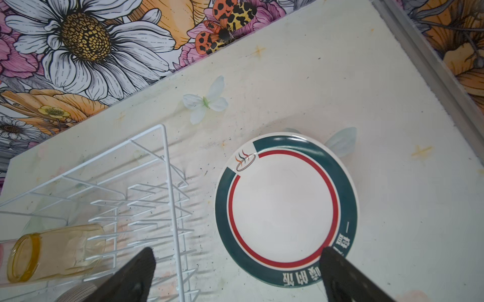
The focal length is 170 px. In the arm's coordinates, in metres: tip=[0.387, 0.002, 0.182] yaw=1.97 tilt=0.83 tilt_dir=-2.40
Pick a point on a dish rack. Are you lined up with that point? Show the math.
Dish rack: pixel (104, 192)
Spot straight below the gripper: (274, 232)
Error right in the picture ≈ -0.384 m
Error up in the picture ≈ 0.072 m
Picture right, in the arm's axes = (cos(yaw), sin(yaw)) = (cos(1.97), sin(1.97)) = (-0.389, 0.921)
Picture up, in the arm's axes = (-sin(yaw), cos(yaw)) = (-0.921, -0.389)
Move = error right · picture right + error up · picture up = -0.384 · (-0.389, 0.921) + 0.072 · (-0.921, -0.389) = (0.083, -0.382) m
Target = tip + move = (0.387, 0.002) + (0.083, -0.382) = (0.470, -0.380) m
Length of the move = √(0.083² + (-0.382)²) = 0.391 m
Lined up (within 0.02 m)? 0.391 ≥ 0.02, so no
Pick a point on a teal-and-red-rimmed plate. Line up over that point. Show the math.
Teal-and-red-rimmed plate: pixel (286, 199)
Spot straight below the gripper: (274, 232)
Error right in the picture ≈ 0.020 m
Error up in the picture ≈ 0.040 m
Picture right, in the arm's axes = (cos(yaw), sin(yaw)) = (cos(1.97), sin(1.97)) = (-0.389, 0.921)
Picture up, in the arm's axes = (-sin(yaw), cos(yaw)) = (-0.921, -0.389)
Move = error right · picture right + error up · picture up = 0.020 · (-0.389, 0.921) + 0.040 · (-0.921, -0.389) = (-0.045, 0.003) m
Target = tip + move = (0.387, 0.002) + (-0.045, 0.003) = (0.342, 0.005) m
Length of the move = √((-0.045)² + 0.003²) = 0.045 m
Lined up before moving (within 0.02 m)? 0.045 ≥ 0.02, so no
